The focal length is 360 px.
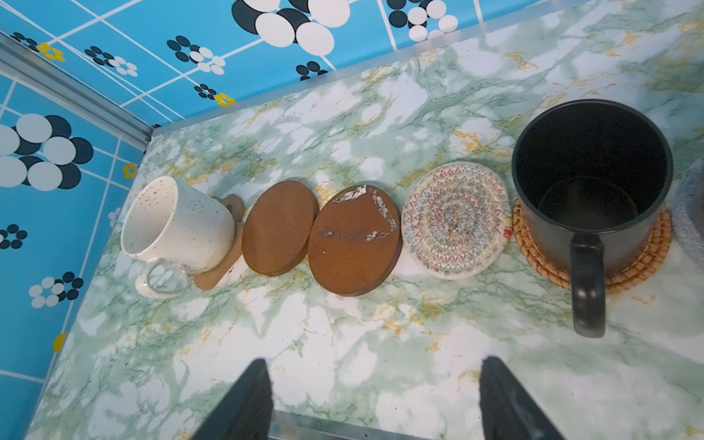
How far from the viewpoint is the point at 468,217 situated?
32.4 centimetres

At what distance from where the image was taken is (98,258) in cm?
72.5

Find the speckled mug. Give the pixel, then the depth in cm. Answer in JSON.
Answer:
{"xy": [176, 223], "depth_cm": 40.2}

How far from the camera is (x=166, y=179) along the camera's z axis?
43.6 cm

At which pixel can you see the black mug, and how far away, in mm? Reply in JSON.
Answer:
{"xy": [591, 181], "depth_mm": 273}

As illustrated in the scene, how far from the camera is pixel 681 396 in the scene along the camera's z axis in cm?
22.5

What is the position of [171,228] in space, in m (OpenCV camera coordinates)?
(-0.190, 0.006, 0.399)

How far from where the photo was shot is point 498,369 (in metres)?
0.085

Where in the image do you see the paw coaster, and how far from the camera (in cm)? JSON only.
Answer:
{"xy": [219, 273], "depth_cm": 47.2}

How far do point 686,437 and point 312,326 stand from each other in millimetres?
286

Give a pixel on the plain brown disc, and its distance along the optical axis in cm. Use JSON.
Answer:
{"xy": [277, 228], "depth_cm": 43.6}

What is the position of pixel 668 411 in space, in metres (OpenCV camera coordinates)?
(0.194, 0.109, 0.226)

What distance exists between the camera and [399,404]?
1.027ft

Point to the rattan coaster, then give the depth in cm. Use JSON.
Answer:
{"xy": [641, 267], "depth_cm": 24.9}

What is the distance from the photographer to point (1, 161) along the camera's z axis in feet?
1.992

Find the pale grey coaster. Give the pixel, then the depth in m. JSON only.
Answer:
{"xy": [694, 240], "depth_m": 0.236}

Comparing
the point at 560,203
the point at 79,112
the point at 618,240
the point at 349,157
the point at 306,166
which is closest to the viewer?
the point at 618,240

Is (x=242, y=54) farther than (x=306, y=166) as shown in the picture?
Yes

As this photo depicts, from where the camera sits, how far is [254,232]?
0.456 meters

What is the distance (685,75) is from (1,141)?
0.904 m

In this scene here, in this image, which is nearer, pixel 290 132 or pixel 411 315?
pixel 411 315

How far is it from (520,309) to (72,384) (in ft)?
1.972

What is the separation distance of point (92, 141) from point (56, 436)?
18.05 inches
